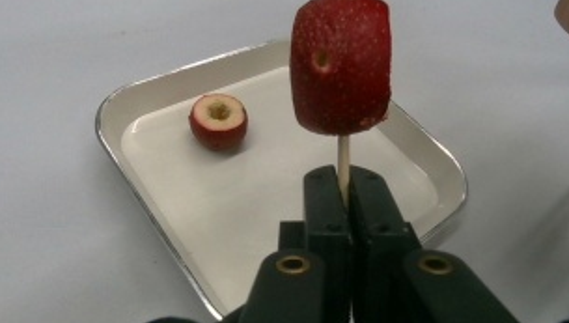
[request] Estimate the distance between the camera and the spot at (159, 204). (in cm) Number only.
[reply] 19
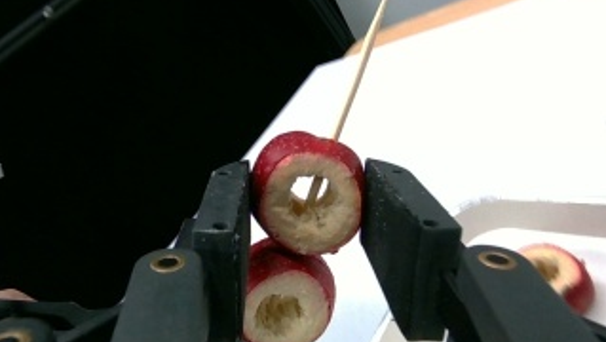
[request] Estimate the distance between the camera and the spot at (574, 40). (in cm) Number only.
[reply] 29
